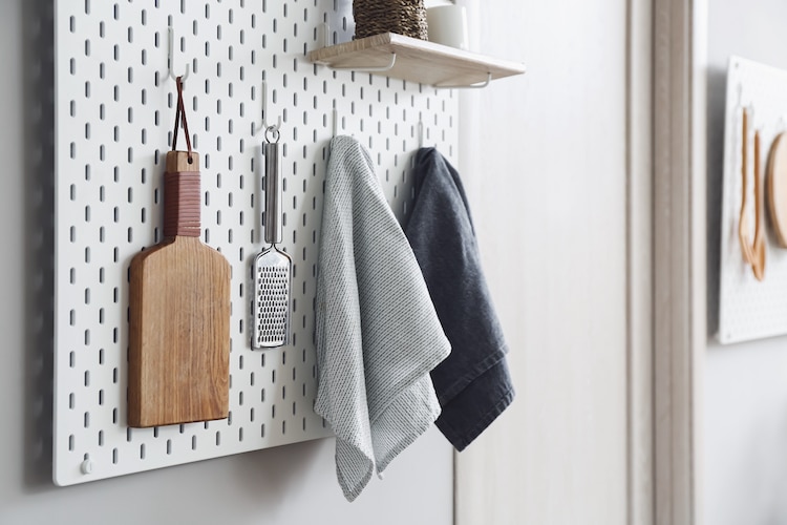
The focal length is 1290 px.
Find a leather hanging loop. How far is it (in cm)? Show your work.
Pixel: (181, 120)
Opposite edges: (177, 77), (189, 162)
Apparent span = √((189 − 177)² + (162 − 77)²) = 86 px
Physical span ≈ 8.7 cm
Distance = focal length × physical span ÷ apparent span = 1290 × 8.7 ÷ 86 = 130.5 cm
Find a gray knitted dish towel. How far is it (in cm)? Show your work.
Pixel: (371, 326)
Opposite edges: (353, 140), (381, 470)
Apparent span = √((381 − 353)² + (470 − 140)²) = 331 px
Physical span ≈ 36.6 cm
Distance = focal length × physical span ÷ apparent span = 1290 × 36.6 ÷ 331 = 142.6 cm
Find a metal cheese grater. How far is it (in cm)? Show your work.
Pixel: (271, 263)
Opposite edges: (271, 347), (273, 126)
Apparent span = √((273 − 271)² + (347 − 126)²) = 221 px
Physical span ≈ 23.8 cm
Distance = focal length × physical span ÷ apparent span = 1290 × 23.8 ÷ 221 = 138.9 cm
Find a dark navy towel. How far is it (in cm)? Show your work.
Pixel: (458, 303)
Opposite edges: (430, 148), (481, 432)
Apparent span = √((481 − 430)² + (432 − 148)²) = 289 px
Physical span ≈ 34.0 cm
Distance = focal length × physical span ÷ apparent span = 1290 × 34.0 ÷ 289 = 151.8 cm
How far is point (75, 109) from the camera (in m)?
1.237
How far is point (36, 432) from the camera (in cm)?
123.8
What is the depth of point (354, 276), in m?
1.423
